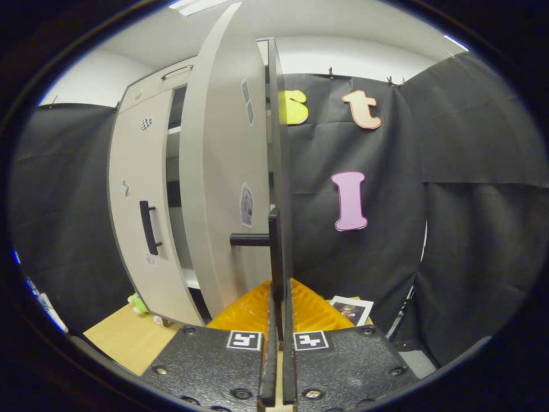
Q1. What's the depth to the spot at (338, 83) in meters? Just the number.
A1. 0.795

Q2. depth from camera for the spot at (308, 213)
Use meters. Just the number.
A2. 0.849

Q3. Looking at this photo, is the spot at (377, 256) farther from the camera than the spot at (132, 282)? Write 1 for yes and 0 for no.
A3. 1

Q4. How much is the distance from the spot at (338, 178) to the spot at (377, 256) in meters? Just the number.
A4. 0.510

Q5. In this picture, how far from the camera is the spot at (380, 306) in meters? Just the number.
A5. 0.846

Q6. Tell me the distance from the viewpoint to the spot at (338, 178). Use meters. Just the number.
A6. 0.812

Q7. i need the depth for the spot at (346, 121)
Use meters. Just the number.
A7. 0.789

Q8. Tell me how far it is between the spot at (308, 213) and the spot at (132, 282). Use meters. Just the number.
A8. 0.820

